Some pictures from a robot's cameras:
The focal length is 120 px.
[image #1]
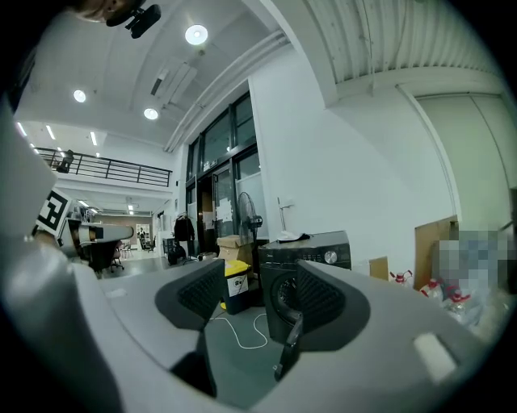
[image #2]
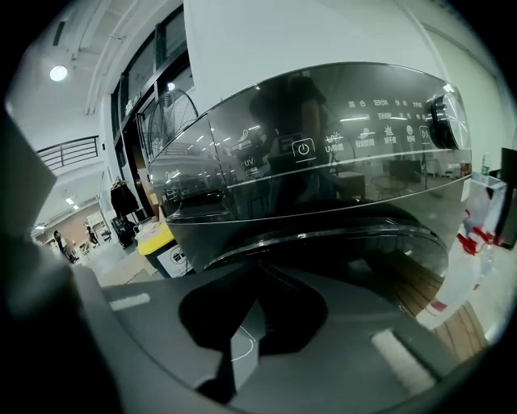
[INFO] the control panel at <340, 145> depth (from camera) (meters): 0.09
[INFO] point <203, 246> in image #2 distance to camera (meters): 0.20
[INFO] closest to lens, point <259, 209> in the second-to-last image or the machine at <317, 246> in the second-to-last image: machine at <317, 246> in the second-to-last image
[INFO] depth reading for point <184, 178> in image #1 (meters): 4.15
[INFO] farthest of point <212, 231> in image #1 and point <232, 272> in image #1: point <212, 231> in image #1
